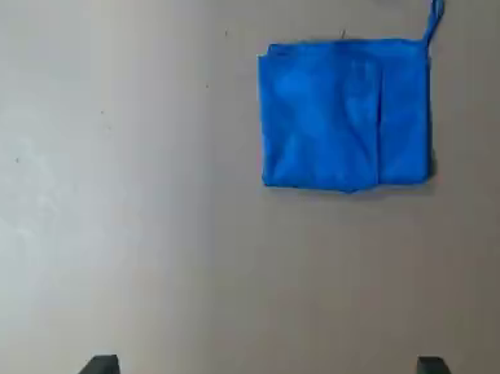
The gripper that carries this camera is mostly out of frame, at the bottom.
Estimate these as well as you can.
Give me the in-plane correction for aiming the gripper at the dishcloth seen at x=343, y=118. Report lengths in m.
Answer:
Shift it 0.052 m to the right and 0.081 m up.
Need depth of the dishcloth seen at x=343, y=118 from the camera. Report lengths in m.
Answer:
Looks like 0.505 m.
